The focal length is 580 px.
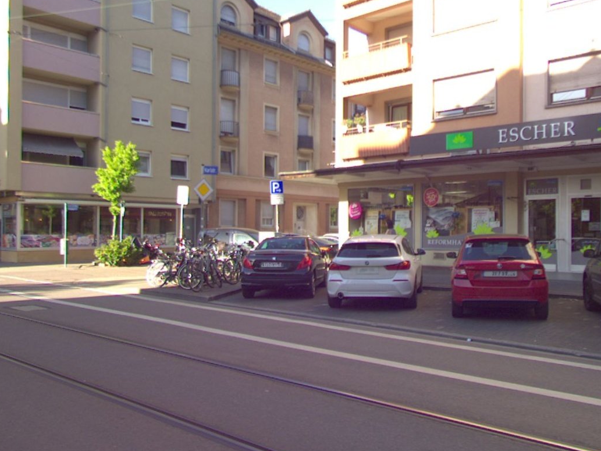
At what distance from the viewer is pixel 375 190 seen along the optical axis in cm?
2338

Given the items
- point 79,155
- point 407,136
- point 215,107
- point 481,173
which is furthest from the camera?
point 215,107

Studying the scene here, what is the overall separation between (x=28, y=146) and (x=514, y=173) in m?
22.3

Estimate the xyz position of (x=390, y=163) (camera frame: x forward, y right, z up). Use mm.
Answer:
(19976, 3163, 2083)

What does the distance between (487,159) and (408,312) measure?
6455 millimetres

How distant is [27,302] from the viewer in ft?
43.3

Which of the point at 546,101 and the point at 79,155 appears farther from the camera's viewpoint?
the point at 79,155

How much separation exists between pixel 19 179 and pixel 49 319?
19192 mm

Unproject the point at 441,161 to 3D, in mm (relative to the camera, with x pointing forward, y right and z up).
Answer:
(16732, 4140, 1817)

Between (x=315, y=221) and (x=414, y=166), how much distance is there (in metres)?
25.9

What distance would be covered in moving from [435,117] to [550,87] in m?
3.73

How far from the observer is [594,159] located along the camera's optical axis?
15320mm

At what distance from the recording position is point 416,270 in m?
11.2

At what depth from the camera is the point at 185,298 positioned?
539 inches

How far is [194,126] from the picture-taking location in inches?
1348

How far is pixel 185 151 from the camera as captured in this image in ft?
111

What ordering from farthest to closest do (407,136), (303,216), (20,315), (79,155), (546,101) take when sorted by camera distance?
(303,216) > (79,155) > (407,136) > (546,101) > (20,315)

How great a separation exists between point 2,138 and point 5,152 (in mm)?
828

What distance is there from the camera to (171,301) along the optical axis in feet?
45.0

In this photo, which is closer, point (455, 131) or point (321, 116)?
point (455, 131)

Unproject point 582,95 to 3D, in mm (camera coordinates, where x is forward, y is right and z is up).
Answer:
(19055, 9540, 4274)

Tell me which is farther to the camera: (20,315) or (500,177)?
(500,177)

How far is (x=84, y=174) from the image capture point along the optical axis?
29.7 metres
